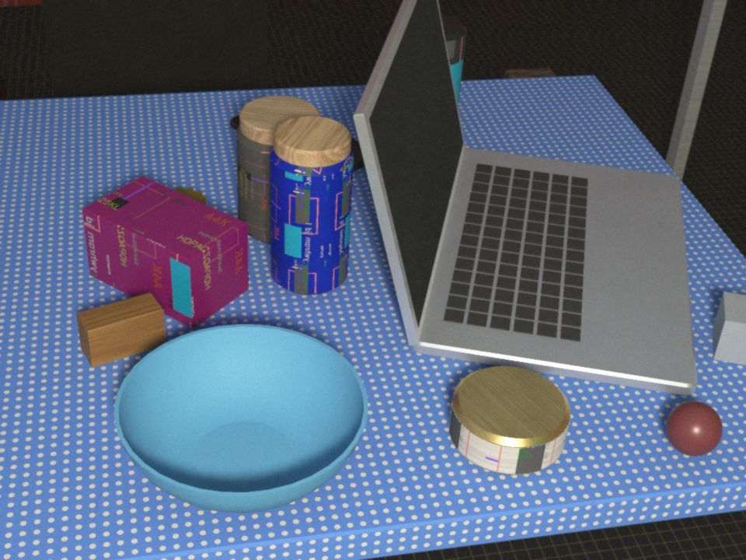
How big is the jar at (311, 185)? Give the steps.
Physical span ≈ 14.9 cm
Edge pixels: (311, 116), (311, 295)
Span in the image = 295 - 116 = 179 px
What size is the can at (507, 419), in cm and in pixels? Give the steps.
Physical span ≈ 8.2 cm
Edge pixels: (451, 410), (567, 430)
Span in the image = √((567 - 451)² + (430 - 410)²) = 118 px
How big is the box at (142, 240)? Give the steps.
Physical span ≈ 14.9 cm
Edge pixels: (83, 213), (248, 289)
Span in the image = √((248 - 83)² + (289 - 213)²) = 182 px
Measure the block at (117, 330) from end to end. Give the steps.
Physical span ≈ 6.5 cm
Edge pixels: (80, 341), (163, 318)
Span in the image = √((163 - 80)² + (341 - 318)²) = 86 px
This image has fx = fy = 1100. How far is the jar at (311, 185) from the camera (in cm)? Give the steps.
Depth = focal length · physical span / span in the image = 1100 · 14.9 / 179 = 91.6 cm
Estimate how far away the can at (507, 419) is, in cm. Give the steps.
Depth = focal length · physical span / span in the image = 1100 · 8.2 / 118 = 76.4 cm
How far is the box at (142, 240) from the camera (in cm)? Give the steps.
Depth = focal length · physical span / span in the image = 1100 · 14.9 / 182 = 90.1 cm
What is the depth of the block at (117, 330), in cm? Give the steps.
Depth = focal length · physical span / span in the image = 1100 · 6.5 / 86 = 83.1 cm
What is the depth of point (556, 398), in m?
0.795
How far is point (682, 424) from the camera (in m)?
0.785
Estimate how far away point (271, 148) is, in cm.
93.6
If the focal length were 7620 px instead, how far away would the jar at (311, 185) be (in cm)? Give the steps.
Depth = focal length · physical span / span in the image = 7620 · 14.9 / 179 = 634.3 cm
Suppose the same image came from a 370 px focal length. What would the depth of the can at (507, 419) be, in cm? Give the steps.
Depth = focal length · physical span / span in the image = 370 · 8.2 / 118 = 25.7 cm
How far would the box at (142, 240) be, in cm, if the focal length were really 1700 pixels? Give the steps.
Depth = focal length · physical span / span in the image = 1700 · 14.9 / 182 = 139.2 cm
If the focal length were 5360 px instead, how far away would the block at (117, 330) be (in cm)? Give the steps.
Depth = focal length · physical span / span in the image = 5360 · 6.5 / 86 = 405.1 cm
